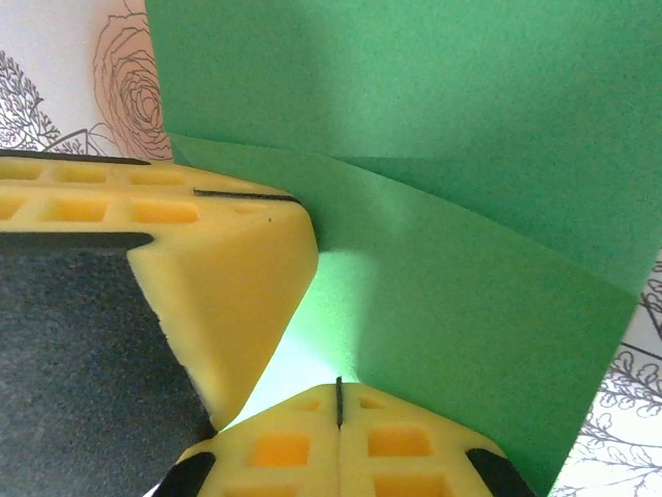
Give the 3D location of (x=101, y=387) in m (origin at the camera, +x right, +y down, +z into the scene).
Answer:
(-0.031, 0.019, 0.054)

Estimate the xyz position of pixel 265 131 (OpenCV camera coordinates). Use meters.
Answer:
(-0.013, -0.024, 0.083)

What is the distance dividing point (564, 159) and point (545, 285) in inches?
0.81

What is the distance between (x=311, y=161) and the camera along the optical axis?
80 millimetres

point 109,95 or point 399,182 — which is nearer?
point 399,182

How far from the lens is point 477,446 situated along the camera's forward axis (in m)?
0.063

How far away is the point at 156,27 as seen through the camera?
85 millimetres

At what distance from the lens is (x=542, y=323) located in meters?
0.068

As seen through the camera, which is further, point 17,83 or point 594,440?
point 17,83

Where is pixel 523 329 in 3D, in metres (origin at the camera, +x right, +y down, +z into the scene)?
(0.033, 0.014, 0.070)

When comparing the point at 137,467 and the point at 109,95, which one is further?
the point at 109,95

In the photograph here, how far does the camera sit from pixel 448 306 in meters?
0.075

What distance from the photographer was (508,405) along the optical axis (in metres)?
0.074

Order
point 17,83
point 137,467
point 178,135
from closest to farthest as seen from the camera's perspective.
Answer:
point 137,467
point 178,135
point 17,83

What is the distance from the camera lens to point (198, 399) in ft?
0.201

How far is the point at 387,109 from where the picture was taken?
2.73 inches

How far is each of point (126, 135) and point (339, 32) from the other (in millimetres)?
65

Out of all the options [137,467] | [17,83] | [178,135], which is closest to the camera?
[137,467]

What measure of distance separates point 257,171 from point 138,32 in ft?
0.133

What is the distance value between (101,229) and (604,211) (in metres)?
0.072

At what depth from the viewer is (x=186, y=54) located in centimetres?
8.4

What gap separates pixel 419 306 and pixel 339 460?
3.1 cm
